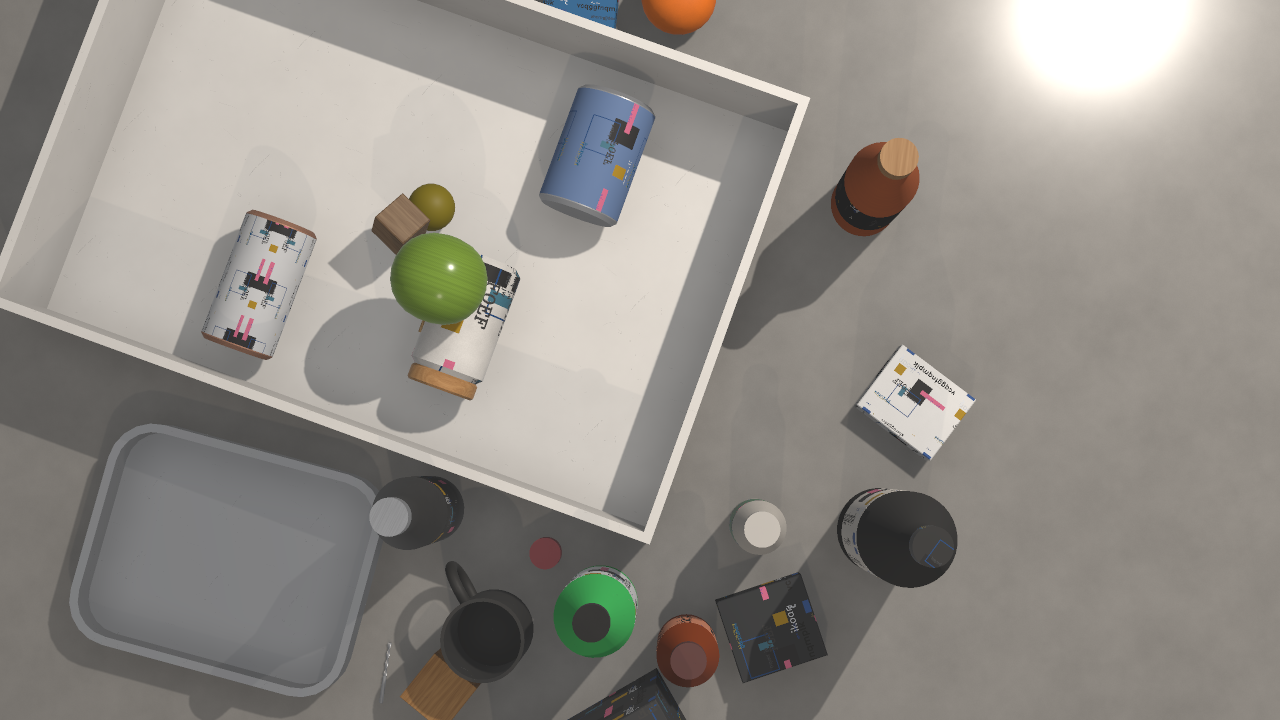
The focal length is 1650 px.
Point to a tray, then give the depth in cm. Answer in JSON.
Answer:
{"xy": [227, 560], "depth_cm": 149.1}

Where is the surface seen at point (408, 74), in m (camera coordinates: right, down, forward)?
(-0.213, -0.263, 1.517)

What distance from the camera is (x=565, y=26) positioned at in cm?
141.7

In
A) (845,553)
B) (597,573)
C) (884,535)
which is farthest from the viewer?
(845,553)

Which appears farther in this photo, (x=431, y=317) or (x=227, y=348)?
(x=227, y=348)

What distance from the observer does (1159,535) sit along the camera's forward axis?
1483mm

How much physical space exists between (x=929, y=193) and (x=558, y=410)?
0.393 meters

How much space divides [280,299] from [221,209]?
0.403 ft

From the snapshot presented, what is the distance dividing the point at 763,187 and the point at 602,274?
0.168 m

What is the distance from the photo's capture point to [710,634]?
1.394m

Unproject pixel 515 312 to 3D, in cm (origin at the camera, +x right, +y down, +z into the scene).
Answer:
(-11.4, -4.3, 150.2)

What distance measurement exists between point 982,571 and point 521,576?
1.366ft

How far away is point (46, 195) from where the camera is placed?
1.422 m

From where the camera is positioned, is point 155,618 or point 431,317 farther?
point 155,618

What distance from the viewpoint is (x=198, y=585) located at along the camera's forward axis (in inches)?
58.67

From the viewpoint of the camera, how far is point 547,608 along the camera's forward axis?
1487 millimetres

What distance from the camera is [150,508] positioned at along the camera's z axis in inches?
58.87

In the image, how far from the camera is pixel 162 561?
58.75 inches
